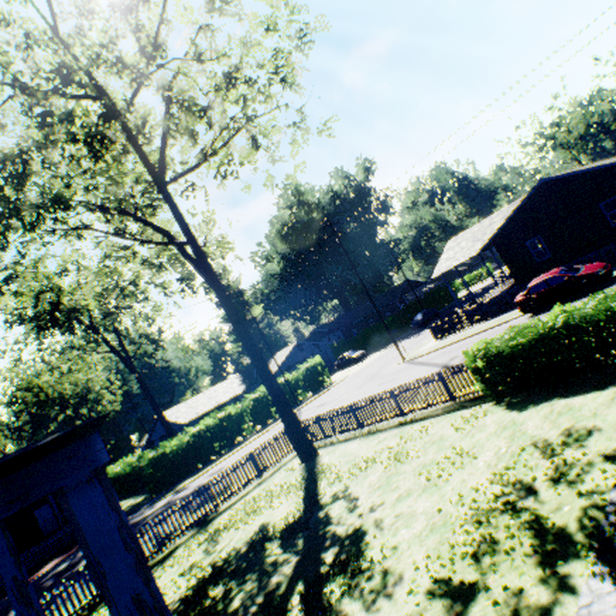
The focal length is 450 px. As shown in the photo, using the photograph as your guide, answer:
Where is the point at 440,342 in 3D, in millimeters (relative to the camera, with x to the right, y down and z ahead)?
(9684, 2469, 32349)

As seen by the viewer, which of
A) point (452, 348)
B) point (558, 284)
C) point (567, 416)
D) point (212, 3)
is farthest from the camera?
point (452, 348)

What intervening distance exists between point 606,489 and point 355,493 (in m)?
7.27

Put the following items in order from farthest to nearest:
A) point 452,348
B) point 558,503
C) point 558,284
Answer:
point 452,348 > point 558,284 > point 558,503

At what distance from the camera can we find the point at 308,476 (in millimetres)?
17281

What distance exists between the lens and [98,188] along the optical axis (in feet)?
72.9

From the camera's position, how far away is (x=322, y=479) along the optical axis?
16.1 m

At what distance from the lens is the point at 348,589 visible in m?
8.56

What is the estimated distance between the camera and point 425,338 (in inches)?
1586

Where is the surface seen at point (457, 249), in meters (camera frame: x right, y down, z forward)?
(12.26, -4.81, 35.87)

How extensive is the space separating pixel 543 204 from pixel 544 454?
24.1 meters

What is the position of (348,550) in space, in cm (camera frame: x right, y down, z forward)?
(92, 523, 1006)

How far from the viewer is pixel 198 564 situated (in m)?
14.7

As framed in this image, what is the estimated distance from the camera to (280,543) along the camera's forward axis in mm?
12439

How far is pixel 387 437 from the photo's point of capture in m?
16.7

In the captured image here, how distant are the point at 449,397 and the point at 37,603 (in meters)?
13.0

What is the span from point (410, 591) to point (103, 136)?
18063 mm

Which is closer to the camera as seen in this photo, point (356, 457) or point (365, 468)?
point (365, 468)

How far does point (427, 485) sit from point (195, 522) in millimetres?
12012

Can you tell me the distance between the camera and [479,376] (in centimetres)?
1406

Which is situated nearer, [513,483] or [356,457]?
[513,483]

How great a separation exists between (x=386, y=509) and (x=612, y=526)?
18.1ft

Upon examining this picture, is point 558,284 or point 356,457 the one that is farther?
point 558,284
